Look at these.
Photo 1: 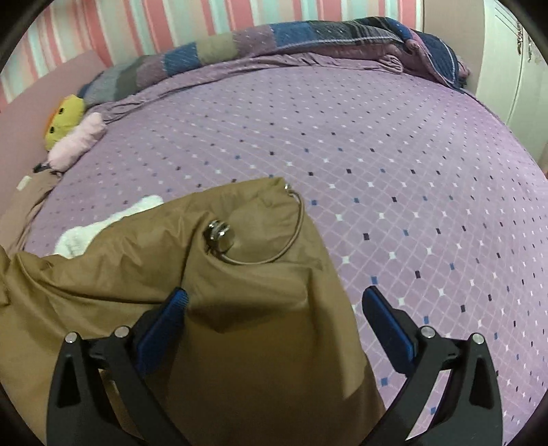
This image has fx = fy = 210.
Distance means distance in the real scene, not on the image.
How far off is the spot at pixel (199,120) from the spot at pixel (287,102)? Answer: Around 21.8 cm, point to point.
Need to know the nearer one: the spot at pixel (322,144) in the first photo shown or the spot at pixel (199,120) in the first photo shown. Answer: The spot at pixel (322,144) in the first photo shown is nearer.
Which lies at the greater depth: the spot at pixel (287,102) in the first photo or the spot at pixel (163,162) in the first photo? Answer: That would be the spot at pixel (287,102) in the first photo.
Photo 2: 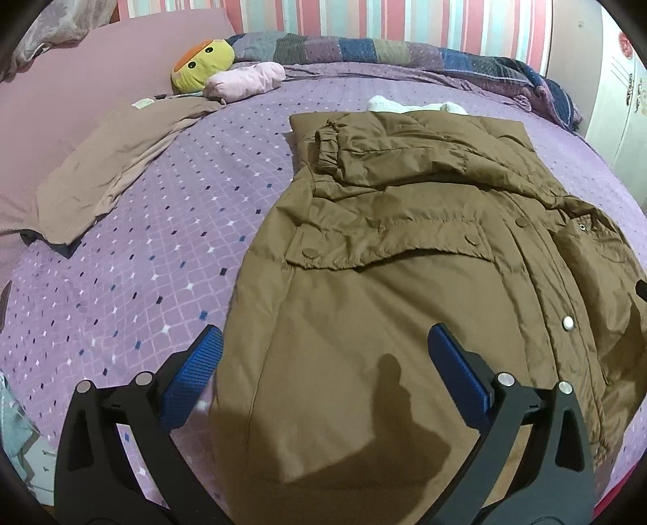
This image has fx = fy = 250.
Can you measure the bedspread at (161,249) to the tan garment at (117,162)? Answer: I'd say 41.4 cm.
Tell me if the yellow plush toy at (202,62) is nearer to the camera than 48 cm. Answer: No.
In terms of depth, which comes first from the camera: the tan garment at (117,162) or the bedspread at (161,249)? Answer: The bedspread, I think.
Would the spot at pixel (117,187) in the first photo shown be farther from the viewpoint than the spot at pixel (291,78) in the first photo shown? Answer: No.
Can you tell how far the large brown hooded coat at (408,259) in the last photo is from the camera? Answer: Around 19.0 cm.
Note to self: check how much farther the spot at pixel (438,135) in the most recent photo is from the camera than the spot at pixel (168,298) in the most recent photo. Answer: About 5.4 cm.
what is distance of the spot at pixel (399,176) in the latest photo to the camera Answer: Roughly 26.3 cm.
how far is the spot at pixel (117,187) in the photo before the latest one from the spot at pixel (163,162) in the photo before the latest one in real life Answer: I'd say 11.3 cm.
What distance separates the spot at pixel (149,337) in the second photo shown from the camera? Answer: Close to 18.6 cm.
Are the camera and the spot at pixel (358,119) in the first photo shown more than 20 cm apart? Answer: Yes.
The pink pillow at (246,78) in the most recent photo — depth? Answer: I'd estimate 69.4 cm.
